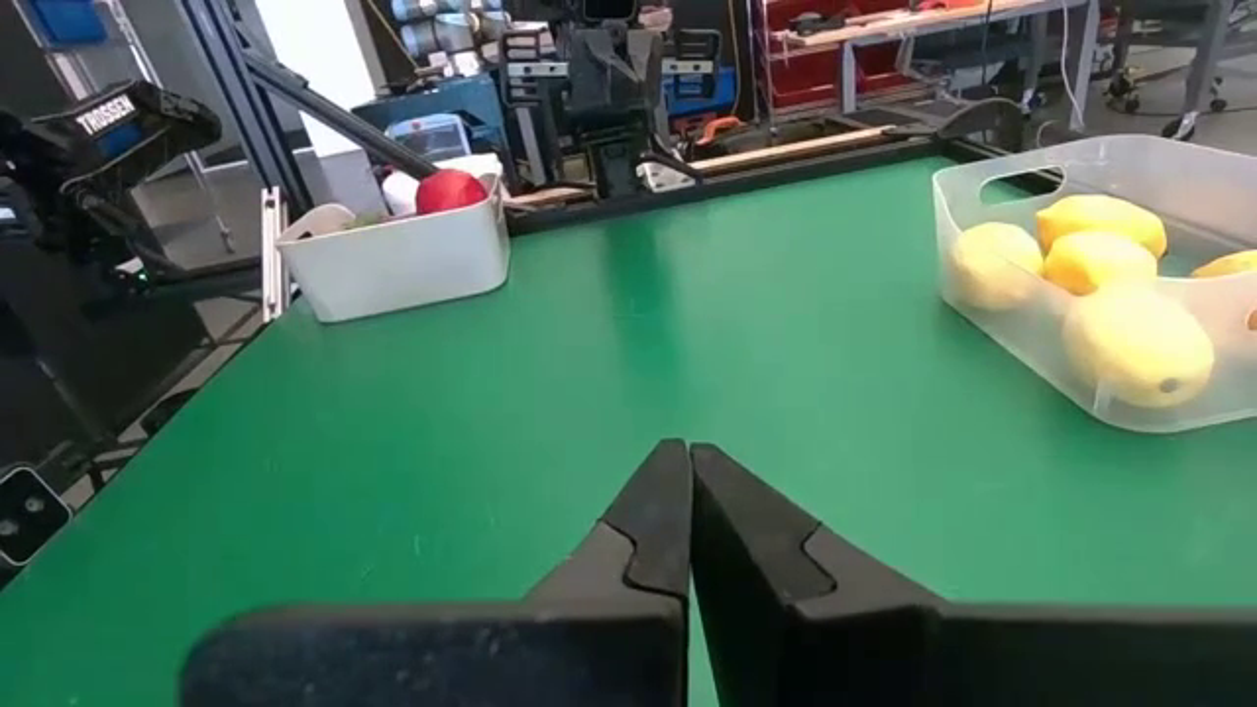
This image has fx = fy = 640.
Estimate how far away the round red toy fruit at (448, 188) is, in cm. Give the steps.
Actual size ~ 5.6 cm
Edge pixels: (416, 195), (480, 182)
Size in the image = sqrt((480 - 416)**2 + (195 - 182)**2) = 65 px
Depth = focal length * actual size / size in the image = 640 * 5.6 / 65 = 55.1 cm
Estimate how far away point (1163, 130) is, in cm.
313.7
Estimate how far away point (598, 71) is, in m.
0.496
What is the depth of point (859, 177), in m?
0.694
